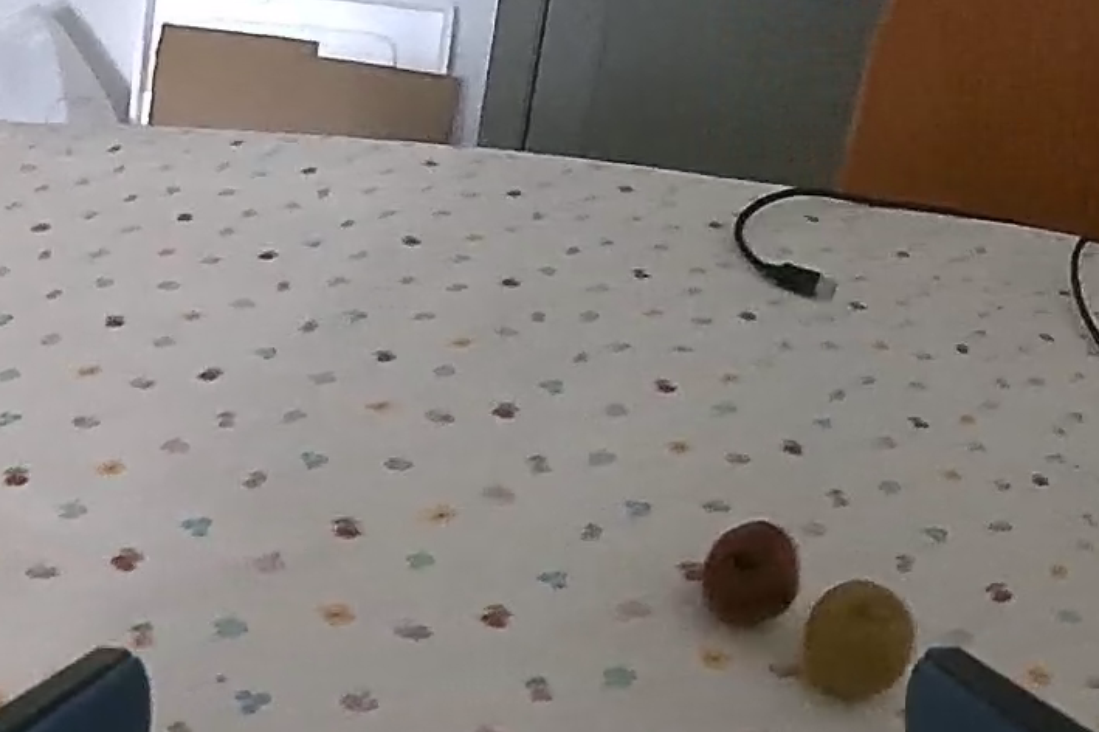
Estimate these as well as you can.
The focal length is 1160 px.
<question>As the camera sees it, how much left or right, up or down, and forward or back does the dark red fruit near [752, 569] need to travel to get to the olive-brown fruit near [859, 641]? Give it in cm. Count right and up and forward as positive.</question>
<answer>(2.2, -1.4, -1.9)</answer>
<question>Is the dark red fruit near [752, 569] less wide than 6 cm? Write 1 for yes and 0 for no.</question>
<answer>1</answer>
